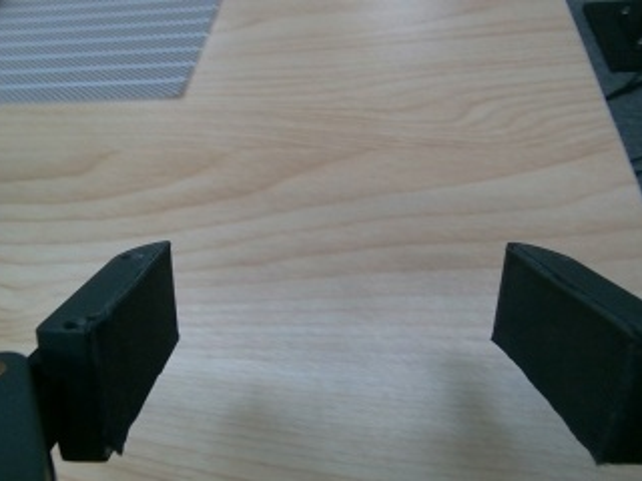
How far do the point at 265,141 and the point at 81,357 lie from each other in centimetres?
13.2

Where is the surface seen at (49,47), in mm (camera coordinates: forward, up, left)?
(236, 109, 153)

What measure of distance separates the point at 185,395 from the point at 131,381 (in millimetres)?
58

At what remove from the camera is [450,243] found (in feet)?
0.482

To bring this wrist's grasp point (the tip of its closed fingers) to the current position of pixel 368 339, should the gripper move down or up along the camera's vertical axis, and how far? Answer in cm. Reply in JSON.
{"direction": "down", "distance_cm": 2.3}

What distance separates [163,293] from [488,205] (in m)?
0.114

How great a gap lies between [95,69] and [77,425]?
0.689 feet

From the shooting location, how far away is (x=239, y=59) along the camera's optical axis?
212 millimetres

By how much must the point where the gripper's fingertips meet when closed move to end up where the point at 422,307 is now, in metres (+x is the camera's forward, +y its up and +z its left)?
(0.023, -0.014, -0.028)

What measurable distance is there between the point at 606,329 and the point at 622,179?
0.367 ft

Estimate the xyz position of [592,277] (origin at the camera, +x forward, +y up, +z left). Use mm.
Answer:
(80, -7, -48)

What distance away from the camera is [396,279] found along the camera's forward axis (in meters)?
0.142

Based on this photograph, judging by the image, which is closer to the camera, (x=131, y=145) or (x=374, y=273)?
(x=374, y=273)

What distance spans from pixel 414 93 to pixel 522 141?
4.9 cm

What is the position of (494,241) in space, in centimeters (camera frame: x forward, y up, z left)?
(14.6, 0.0, -5.7)

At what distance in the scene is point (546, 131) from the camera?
6.69 inches

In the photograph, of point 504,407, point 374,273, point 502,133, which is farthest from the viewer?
point 502,133

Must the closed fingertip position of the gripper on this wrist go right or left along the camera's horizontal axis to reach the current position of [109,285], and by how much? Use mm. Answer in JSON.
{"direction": "left", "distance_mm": 40}

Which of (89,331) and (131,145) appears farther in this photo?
(131,145)

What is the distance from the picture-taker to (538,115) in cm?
17.5

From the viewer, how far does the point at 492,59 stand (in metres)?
0.196

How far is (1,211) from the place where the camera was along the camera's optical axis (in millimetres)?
172

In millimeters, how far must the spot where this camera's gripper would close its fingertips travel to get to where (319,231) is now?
42

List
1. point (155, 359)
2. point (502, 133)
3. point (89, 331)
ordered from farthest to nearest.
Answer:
point (502, 133) > point (155, 359) > point (89, 331)

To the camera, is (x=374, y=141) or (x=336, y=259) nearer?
(x=336, y=259)

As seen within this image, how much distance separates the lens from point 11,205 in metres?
0.173

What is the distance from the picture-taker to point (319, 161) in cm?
17.2
